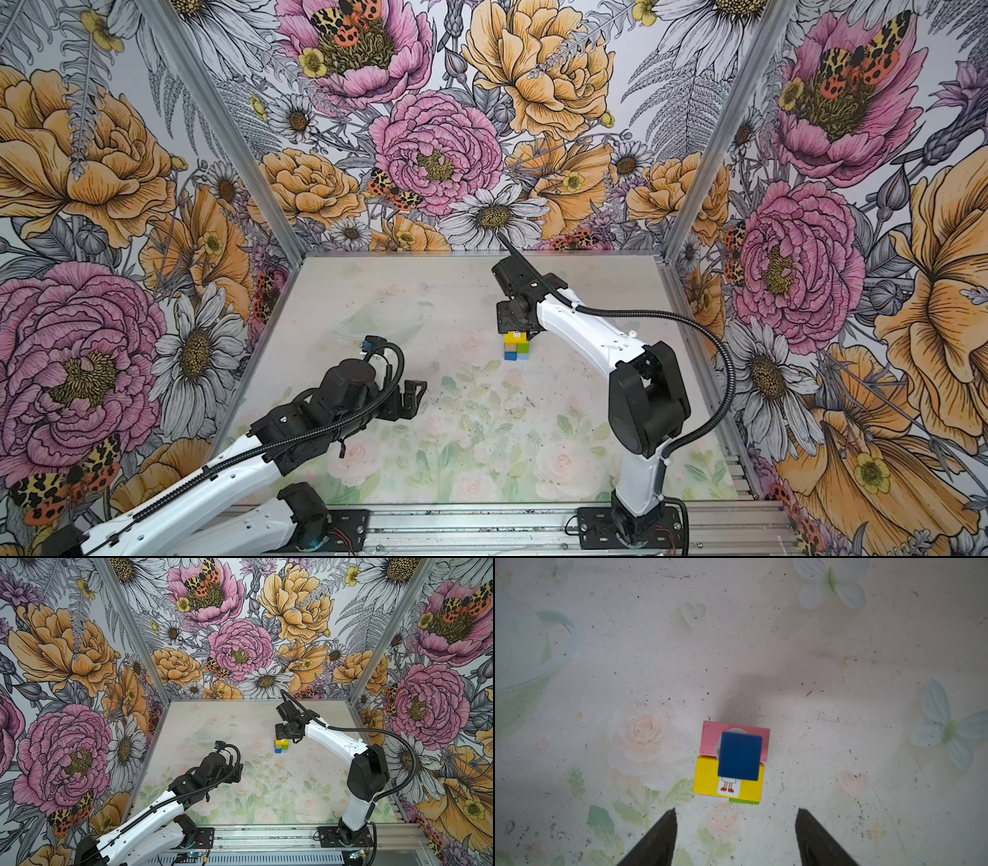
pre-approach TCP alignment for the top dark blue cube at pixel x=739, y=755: right 0.3 centimetres / up 1.2 centimetres
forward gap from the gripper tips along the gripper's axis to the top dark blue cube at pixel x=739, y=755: 3.7 centimetres
